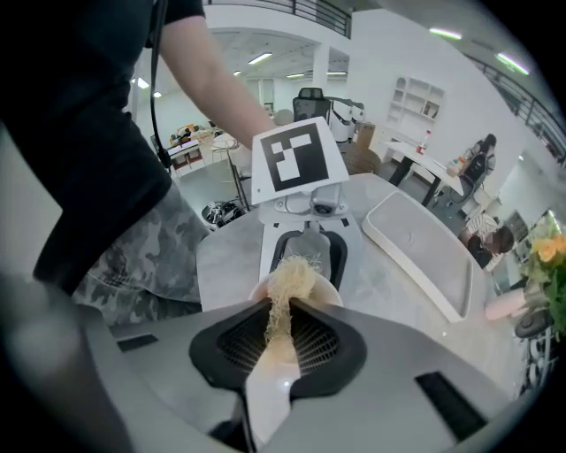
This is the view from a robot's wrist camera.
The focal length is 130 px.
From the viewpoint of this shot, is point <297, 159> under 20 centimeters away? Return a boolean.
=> true
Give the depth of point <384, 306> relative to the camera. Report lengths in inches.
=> Its depth is about 7 inches.
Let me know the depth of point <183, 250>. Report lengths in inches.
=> That's 8 inches.
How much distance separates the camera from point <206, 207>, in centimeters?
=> The camera is 120 centimeters from point <206, 207>.
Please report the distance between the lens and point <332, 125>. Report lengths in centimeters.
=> That's 193 centimeters.
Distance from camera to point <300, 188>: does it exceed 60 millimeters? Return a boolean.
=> true
